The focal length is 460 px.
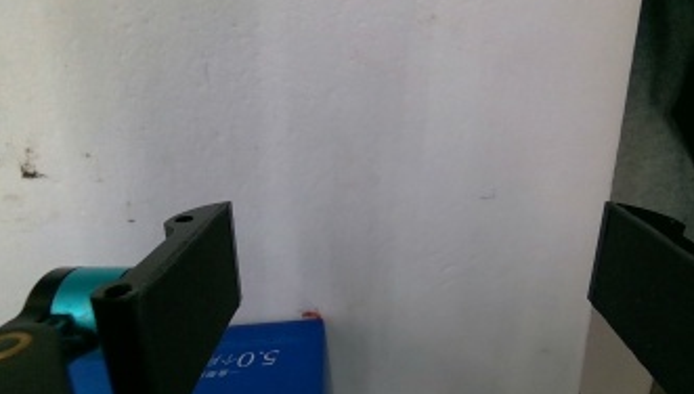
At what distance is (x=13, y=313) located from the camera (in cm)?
21.7

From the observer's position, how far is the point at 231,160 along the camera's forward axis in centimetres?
20.1

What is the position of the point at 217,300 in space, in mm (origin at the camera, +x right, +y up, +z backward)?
(-27, -21, -94)

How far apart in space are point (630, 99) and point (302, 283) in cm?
28.8

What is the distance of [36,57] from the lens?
0.185 metres

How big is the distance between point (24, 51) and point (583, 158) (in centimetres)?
23.9

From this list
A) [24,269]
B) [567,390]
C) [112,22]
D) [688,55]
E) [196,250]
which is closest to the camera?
[196,250]

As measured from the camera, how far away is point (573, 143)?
0.206 metres

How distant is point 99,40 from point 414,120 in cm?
12.9

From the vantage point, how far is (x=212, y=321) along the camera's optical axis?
0.300 feet

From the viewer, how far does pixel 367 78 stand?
19.3cm

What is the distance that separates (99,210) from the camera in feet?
0.671

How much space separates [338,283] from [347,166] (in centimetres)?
5.8

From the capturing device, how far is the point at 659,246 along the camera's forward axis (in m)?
0.080

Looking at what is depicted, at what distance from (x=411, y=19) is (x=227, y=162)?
0.098m

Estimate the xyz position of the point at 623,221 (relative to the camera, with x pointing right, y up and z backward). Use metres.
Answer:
(0.058, -0.005, -0.091)

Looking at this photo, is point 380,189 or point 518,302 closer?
point 380,189

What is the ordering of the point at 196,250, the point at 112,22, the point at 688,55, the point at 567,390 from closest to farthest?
the point at 196,250
the point at 112,22
the point at 567,390
the point at 688,55

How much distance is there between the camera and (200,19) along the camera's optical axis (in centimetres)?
18.4

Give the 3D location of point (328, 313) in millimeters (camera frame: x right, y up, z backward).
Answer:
(-9, -58, -225)

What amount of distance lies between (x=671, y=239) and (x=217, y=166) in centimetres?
16.9

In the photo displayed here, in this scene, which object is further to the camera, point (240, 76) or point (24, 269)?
point (24, 269)

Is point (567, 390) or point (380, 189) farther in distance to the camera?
point (567, 390)
